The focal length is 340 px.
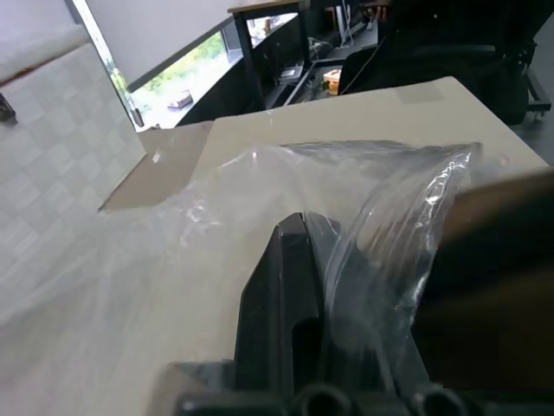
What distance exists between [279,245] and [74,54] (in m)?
0.361

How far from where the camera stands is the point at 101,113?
36.4 cm

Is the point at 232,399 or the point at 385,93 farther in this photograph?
the point at 385,93

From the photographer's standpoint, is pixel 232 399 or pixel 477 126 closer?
pixel 232 399

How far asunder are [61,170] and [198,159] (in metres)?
0.160

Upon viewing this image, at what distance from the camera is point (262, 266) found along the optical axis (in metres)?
0.076

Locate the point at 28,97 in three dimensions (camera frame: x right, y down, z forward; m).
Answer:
(-0.206, -0.094, 0.281)

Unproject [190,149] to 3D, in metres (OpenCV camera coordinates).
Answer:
(-0.114, -0.082, 0.460)

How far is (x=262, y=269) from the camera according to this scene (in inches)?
2.95

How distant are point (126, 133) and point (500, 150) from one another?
1.359 ft

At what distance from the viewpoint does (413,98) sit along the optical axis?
479mm

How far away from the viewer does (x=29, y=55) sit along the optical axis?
29.7 centimetres

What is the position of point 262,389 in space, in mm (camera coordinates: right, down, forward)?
(-2, 32, 60)

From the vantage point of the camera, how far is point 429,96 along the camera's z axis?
47.8 cm

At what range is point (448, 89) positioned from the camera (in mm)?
491

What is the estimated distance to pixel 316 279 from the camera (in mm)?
69

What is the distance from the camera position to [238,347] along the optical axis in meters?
0.064

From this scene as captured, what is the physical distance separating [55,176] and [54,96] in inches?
2.87

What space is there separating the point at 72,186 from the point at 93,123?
0.075 m

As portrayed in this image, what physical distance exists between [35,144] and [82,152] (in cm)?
5.2
